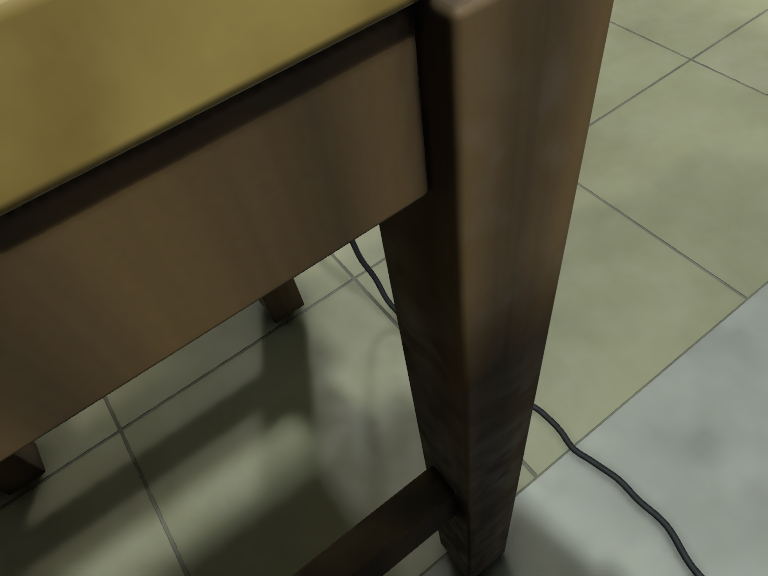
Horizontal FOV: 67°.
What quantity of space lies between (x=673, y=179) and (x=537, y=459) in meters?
0.404

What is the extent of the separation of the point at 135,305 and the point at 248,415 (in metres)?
0.527

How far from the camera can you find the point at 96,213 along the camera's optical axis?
0.086 metres

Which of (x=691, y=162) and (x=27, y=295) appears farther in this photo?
(x=691, y=162)

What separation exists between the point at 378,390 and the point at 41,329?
52.1 centimetres

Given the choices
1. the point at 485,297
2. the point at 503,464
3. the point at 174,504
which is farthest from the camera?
the point at 174,504

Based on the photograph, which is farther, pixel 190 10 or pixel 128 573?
pixel 128 573

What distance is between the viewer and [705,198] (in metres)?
0.695

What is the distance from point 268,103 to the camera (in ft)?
0.301

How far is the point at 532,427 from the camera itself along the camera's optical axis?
55.9 cm

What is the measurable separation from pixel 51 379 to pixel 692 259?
26.73 inches

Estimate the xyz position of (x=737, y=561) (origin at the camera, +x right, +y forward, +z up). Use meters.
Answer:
(0.287, 0.474, -0.222)

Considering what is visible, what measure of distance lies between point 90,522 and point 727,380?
2.055ft

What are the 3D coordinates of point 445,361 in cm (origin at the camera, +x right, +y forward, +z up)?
(2.1, 19.6, -2.5)

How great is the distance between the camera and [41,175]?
0.239 feet

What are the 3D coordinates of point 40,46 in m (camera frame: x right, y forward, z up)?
(-0.038, 0.064, 0.026)

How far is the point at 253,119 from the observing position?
9.2cm

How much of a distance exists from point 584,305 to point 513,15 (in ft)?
1.872

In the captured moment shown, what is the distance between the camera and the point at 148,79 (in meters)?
0.073

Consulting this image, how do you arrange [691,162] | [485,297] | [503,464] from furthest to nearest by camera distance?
[691,162] → [503,464] → [485,297]

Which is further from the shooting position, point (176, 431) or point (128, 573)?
point (176, 431)

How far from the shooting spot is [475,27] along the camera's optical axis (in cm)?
9.4

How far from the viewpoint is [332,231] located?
120 mm
